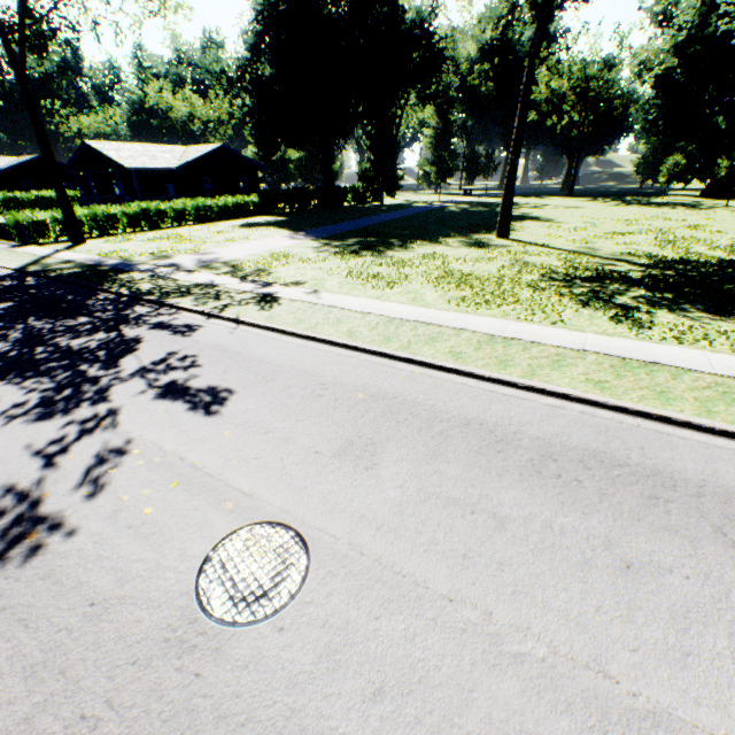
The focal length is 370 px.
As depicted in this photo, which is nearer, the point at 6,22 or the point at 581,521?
the point at 581,521

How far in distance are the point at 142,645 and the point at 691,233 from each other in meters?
31.6

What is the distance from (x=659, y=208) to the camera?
1495 inches

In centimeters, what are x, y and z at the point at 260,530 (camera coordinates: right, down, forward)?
(-123, 187, 423)

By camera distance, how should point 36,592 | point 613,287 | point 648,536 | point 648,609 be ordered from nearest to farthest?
point 648,609
point 36,592
point 648,536
point 613,287

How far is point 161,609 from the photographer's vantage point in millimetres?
3469

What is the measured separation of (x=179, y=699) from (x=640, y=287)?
1556 cm

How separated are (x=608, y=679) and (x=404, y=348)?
6.22 meters

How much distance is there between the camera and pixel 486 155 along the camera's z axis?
69.4m

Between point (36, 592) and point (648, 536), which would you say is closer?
point (36, 592)

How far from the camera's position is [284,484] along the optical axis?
4855 millimetres

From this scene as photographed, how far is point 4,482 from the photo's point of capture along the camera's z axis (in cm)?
496

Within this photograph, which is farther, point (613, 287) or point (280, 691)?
point (613, 287)

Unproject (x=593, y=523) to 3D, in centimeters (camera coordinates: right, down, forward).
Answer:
(260, 179, 423)

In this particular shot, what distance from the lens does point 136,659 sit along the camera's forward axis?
3.11m

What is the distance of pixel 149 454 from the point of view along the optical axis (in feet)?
17.8

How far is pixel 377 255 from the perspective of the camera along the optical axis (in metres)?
18.5

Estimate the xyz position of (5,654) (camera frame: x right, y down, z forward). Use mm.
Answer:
(-3123, 2470, 3168)

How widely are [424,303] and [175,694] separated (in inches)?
405

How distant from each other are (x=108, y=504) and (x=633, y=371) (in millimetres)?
8983

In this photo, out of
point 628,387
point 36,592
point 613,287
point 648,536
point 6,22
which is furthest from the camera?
point 6,22

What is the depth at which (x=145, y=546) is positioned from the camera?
407 centimetres

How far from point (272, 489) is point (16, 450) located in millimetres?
4157
